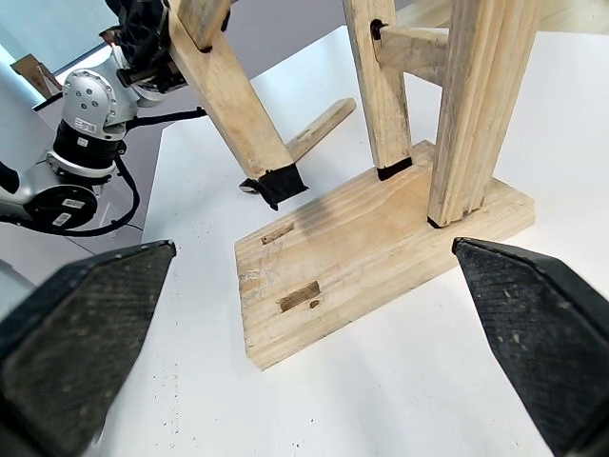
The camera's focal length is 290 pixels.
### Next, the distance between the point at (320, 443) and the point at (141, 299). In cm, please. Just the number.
16.0

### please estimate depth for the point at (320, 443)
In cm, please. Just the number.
18.1

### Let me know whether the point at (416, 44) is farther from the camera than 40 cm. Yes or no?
No

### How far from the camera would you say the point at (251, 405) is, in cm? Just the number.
21.5

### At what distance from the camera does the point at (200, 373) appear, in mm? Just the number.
251

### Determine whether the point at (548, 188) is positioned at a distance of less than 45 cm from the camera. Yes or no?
Yes

